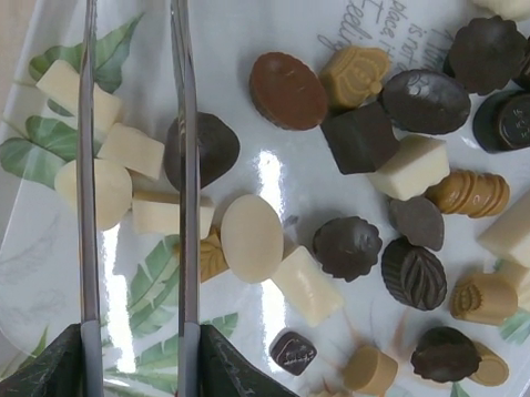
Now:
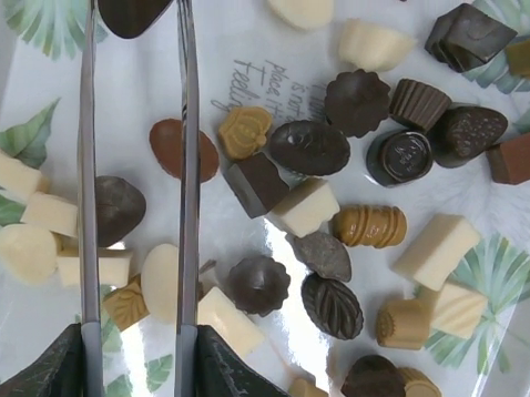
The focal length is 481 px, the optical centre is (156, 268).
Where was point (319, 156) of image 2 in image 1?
[435, 113]
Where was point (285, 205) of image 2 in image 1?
[394, 164]
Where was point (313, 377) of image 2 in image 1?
[380, 346]
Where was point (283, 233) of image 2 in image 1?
[377, 193]
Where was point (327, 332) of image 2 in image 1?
[405, 301]
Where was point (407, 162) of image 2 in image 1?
[523, 127]
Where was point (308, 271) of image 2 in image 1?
[396, 236]
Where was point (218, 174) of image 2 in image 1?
[320, 121]
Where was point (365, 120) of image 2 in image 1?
[494, 76]
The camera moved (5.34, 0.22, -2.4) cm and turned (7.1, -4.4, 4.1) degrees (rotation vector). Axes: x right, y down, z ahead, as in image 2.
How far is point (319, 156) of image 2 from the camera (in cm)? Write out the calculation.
In image 1: (435, 113)
Lens distortion: small
With the camera's turn undone = (435, 113) rotated by (-7.1, 4.4, -4.1) degrees = (466, 150)
Disparity in x = 466 − 319 = 147 px
Pixels from centre = 466 − 156 = 310 px
Depth = (focal length × move right − pixels from centre × move ahead) ÷ disparity = (481 × 5.34 − 310 × (-2.4)) ÷ 147 = (2568.54 − (-744)) ÷ 147 = 3312.54 ÷ 147 = 22.5 cm
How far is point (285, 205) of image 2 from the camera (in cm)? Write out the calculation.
In image 1: (394, 164)
Lens distortion: small
With the camera's turn undone = (394, 164) rotated by (-7.1, 4.4, -4.1) degrees = (430, 204)
Disparity in x = 430 − 285 = 145 px
Pixels from centre = 430 − 156 = 274 px
Depth = (focal length × move right − pixels from centre × move ahead) ÷ disparity = (481 × 5.34 − 274 × (-2.4)) ÷ 145 = (2568.54 − (-657.6)) ÷ 145 = 3226.14 ÷ 145 = 22.2 cm
